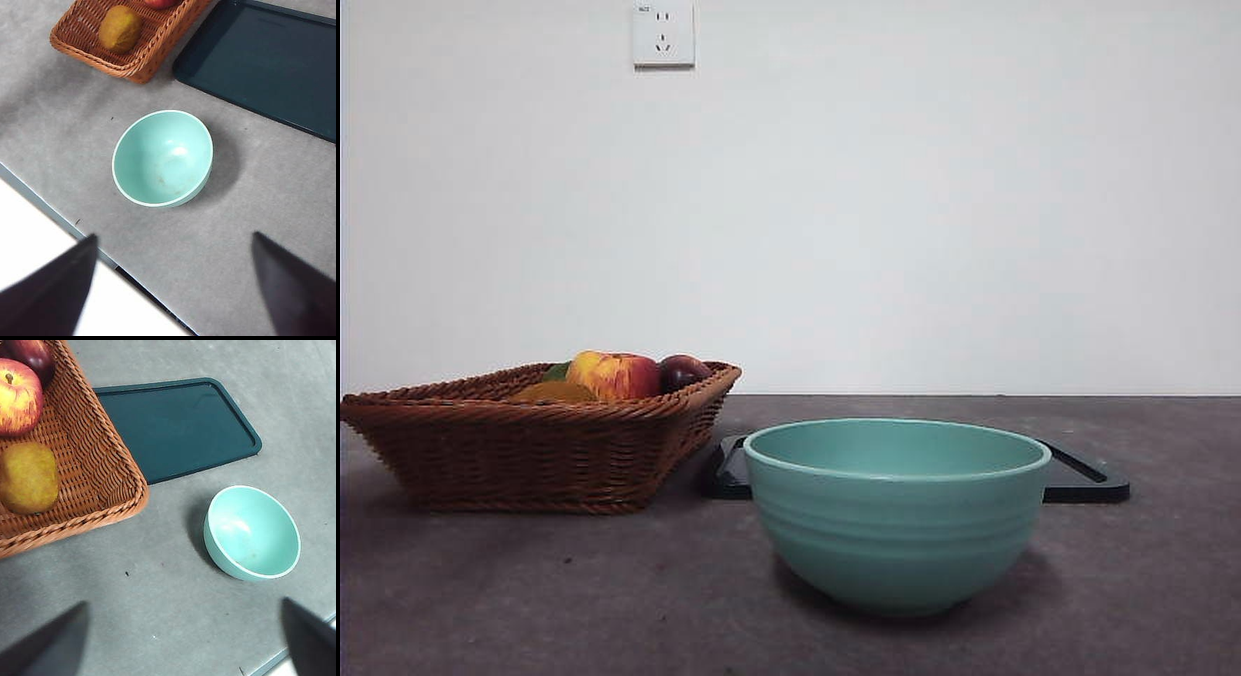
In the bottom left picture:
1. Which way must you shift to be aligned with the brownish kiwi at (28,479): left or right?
Left, no doubt.
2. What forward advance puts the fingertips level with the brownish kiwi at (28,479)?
The brownish kiwi at (28,479) is 8.3 in ahead.
